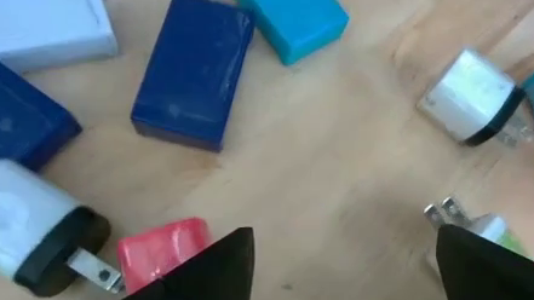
For alignment with the teal block seen at 302,18, how should the TCP move sideways and vertically in the tool frame (cm)? No need to be exact. Write numbers in words. Left by two centimetres and up by six centimetres
How far off is the dark blue block seen at 181,111 from whoever took this picture (cm)? No need to be exact. Write numbers in words. Fifteen centimetres
What's the forward offset of the teal block seen at 302,18 from the fingertips along the tool axis (cm)? No need to be exact. Write numbers in words. Nine centimetres
Okay so which is closer to the fingers, the white block seen at 19,16 or the pink cube seen at 154,251? The pink cube
how far sideways is the dark blue block seen at 181,111 from the tool tip
I need it in cm. No need to be exact. Write numbers in words. Left by six centimetres
